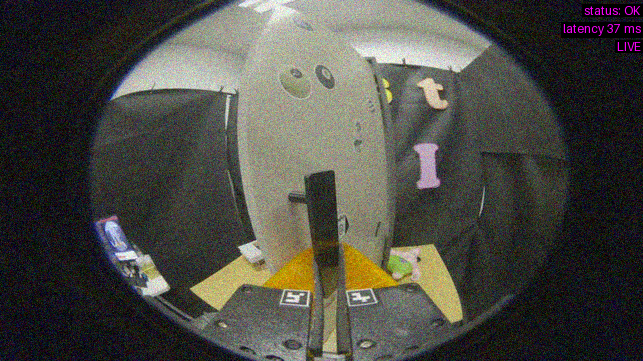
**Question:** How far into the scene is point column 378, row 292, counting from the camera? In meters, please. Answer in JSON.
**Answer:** {"estimate_m": 0.056}

